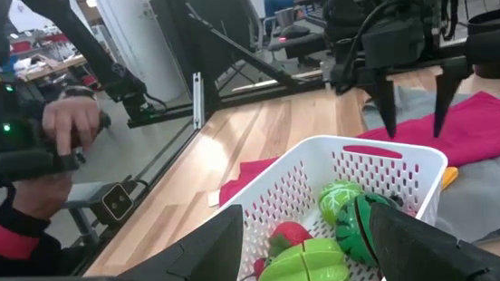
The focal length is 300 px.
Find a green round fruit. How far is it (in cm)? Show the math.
Pixel: (353, 234)
Endpoints: (350, 257), (375, 194)
Span in the image = sqrt((375 - 350)^2 + (257 - 194)^2) = 68 px
Physical span ≈ 5.9 cm
Depth = focal length * physical span / span in the image = 300 * 5.9 / 68 = 26.0 cm
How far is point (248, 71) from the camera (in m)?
0.851
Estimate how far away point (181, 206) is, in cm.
43.8
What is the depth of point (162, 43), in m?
3.600
